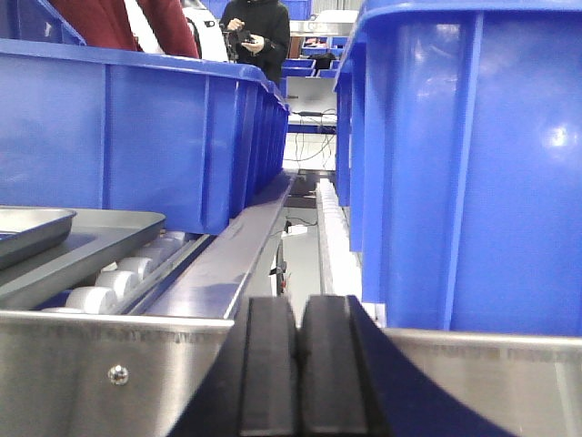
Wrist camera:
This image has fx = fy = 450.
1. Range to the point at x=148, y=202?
456mm.
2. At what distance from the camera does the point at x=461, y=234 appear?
189mm.
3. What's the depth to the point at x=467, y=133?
178mm.
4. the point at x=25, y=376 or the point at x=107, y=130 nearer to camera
The point at x=25, y=376.
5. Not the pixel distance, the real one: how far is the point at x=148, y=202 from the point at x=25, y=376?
288mm.
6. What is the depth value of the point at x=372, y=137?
205mm.
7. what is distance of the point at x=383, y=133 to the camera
202mm.
